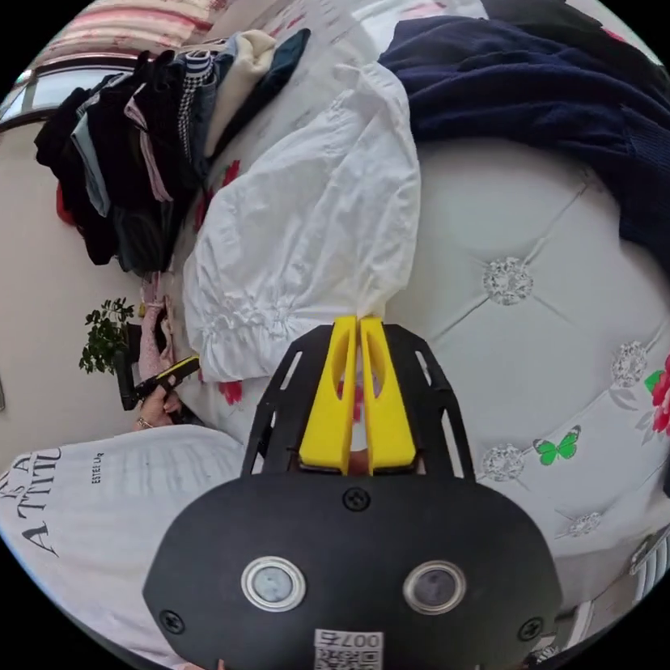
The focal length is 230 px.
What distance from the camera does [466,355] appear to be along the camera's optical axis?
173mm

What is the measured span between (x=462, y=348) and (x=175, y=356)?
3.371 feet

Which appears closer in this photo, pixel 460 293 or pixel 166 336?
pixel 460 293

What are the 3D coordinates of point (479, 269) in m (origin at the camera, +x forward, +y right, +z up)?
(0.159, 0.119, 0.054)

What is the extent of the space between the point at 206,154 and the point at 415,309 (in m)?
0.75

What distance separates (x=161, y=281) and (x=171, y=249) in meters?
0.29

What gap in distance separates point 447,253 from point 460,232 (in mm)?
23

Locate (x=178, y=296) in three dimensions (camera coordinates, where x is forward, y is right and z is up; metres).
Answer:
(0.750, -0.605, 0.139)

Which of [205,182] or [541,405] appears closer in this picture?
[541,405]

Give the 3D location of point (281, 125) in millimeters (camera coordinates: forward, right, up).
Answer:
(314, -108, 395)

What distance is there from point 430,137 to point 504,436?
0.924 ft

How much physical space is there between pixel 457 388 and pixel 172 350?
1051 millimetres

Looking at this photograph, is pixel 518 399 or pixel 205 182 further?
pixel 205 182

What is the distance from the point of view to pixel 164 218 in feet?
2.27

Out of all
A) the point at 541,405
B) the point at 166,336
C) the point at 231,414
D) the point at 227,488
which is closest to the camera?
the point at 227,488

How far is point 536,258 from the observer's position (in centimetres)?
12.8

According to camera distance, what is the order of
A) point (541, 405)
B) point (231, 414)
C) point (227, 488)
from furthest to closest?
point (231, 414) > point (541, 405) > point (227, 488)

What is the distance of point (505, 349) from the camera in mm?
152

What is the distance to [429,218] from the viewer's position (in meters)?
0.18

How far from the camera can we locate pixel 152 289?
123.6 cm

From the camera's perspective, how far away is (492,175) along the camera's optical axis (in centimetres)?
13.7

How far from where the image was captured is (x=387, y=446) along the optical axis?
6.2cm

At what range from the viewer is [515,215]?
133 mm
